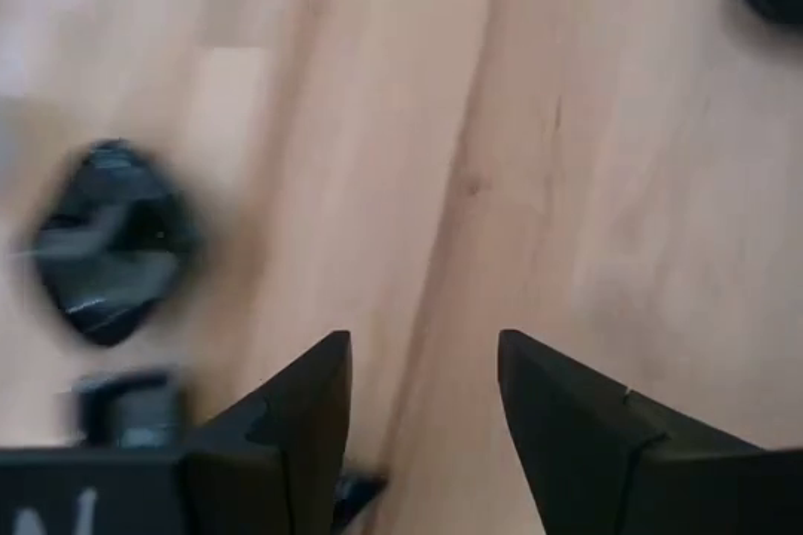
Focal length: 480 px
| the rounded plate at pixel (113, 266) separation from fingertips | 152 millimetres |
